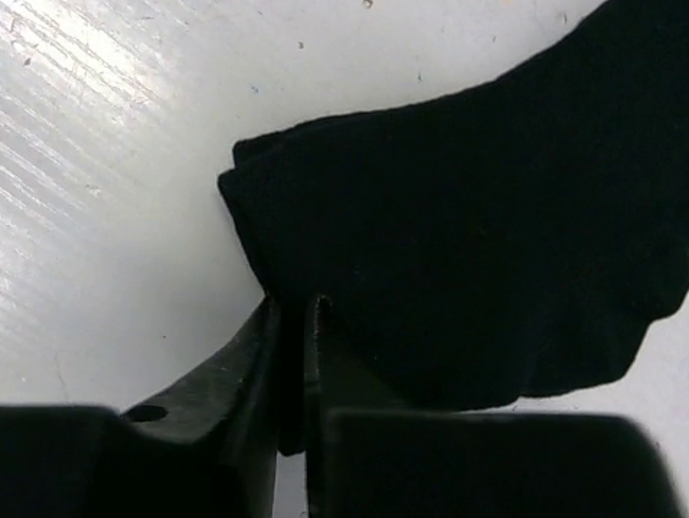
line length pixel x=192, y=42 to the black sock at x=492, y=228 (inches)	4
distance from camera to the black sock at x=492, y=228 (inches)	7
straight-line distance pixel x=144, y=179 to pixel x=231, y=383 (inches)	3
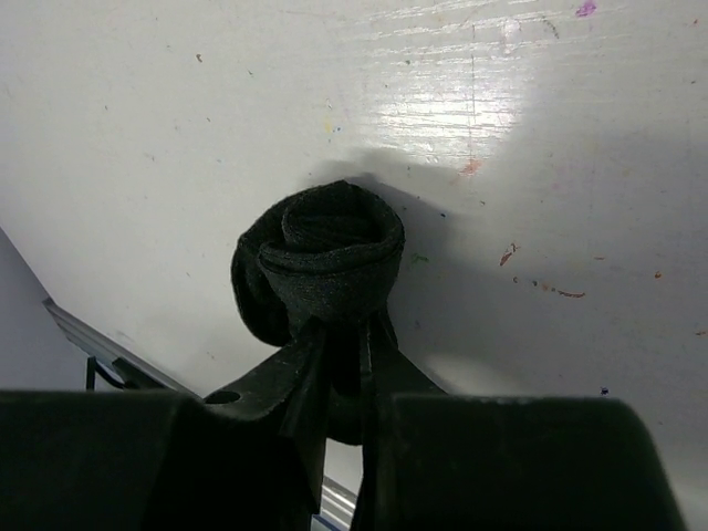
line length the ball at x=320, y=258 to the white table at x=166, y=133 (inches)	4
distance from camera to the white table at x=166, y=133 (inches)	7
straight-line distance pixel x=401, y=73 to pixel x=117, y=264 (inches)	12
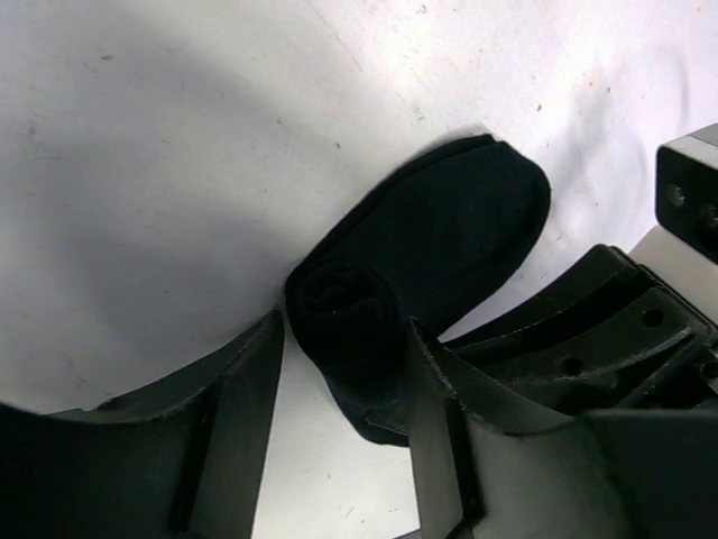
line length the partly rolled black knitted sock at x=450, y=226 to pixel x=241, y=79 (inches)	4
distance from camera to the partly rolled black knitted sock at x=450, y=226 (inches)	7
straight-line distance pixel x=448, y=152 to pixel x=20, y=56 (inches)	5
